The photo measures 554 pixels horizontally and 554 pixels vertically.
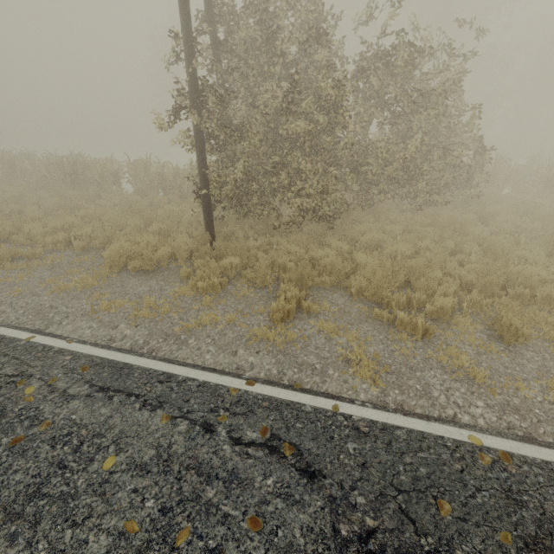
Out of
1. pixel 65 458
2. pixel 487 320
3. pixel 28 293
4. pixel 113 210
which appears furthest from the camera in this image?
pixel 113 210

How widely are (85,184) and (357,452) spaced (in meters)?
19.1

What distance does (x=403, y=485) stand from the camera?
2.87 meters

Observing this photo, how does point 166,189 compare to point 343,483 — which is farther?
point 166,189

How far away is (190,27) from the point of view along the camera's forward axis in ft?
20.9

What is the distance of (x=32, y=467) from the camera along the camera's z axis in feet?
9.89

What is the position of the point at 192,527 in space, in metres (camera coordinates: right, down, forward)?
(-0.78, 2.31, 2.56)

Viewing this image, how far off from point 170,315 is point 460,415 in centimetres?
515

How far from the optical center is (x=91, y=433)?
11.0 ft

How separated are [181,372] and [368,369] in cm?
288

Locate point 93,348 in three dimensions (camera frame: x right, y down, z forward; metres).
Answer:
(-3.12, 1.21, 4.69)

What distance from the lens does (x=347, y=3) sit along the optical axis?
2822cm

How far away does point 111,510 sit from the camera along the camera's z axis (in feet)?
8.78

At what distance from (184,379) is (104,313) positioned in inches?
114

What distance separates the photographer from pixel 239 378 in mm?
4133

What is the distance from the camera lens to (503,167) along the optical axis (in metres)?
15.5

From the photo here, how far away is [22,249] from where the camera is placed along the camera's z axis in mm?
8219

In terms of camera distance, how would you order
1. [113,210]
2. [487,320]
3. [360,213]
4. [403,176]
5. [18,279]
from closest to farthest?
[487,320]
[18,279]
[403,176]
[360,213]
[113,210]

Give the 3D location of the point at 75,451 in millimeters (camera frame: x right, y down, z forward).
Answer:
(-2302, 1995, 3168)

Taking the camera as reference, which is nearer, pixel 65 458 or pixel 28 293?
pixel 65 458

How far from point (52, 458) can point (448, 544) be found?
4.10 m

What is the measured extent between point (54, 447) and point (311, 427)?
301 cm
